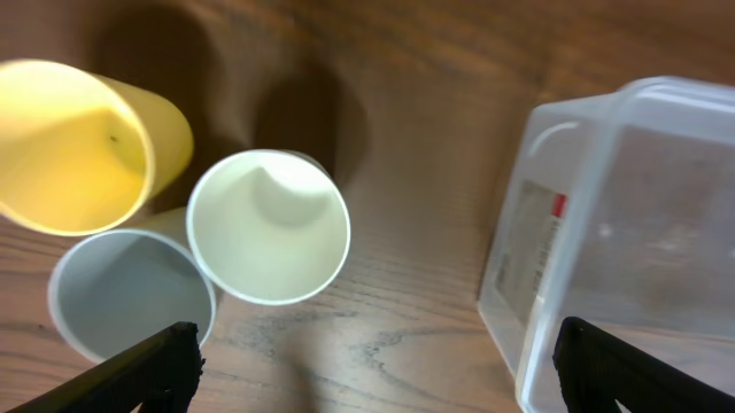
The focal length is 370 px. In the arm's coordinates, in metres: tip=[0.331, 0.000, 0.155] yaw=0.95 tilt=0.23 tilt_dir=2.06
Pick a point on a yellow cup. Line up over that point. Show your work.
Yellow cup: at (98, 142)
Where the gripper would land: (349, 226)
Gap right in the image ≈ -0.147 m
Gap up in the image ≈ 0.037 m
Image right, in the arm's axes = (cos(yaw), sin(yaw)) = (cos(0.95), sin(0.95)) = (0.582, 0.813)
Image up, in the arm's axes = (-sin(yaw), cos(yaw)) = (-0.813, 0.582)
Move = gap right * image right + gap up * image up = -0.147 * (0.582, 0.813) + 0.037 * (-0.813, 0.582) = (-0.116, -0.098) m
Target = tip + move = (0.331, 0.000) + (-0.116, -0.098) = (0.215, -0.098) m
Length of the move = sqrt((-0.116)^2 + (-0.098)^2) = 0.152 m
Lined up before moving (within 0.02 m)? 0.152 >= 0.02, so no
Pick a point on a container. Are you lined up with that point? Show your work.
Container: at (613, 251)
Where the gripper would land: (349, 226)
Gap right in the image ≈ 0.211 m
Gap up in the image ≈ -0.049 m
Image right, in the arm's axes = (cos(yaw), sin(yaw)) = (cos(0.95), sin(0.95)) = (0.582, 0.813)
Image up, in the arm's axes = (-sin(yaw), cos(yaw)) = (-0.813, 0.582)
Move = gap right * image right + gap up * image up = 0.211 * (0.582, 0.813) + (-0.049) * (-0.813, 0.582) = (0.163, 0.143) m
Target = tip + move = (0.331, 0.000) + (0.163, 0.143) = (0.494, 0.143) m
Length of the move = sqrt(0.163^2 + 0.143^2) = 0.217 m
Lined up (within 0.02 m)? 0.217 >= 0.02, so no
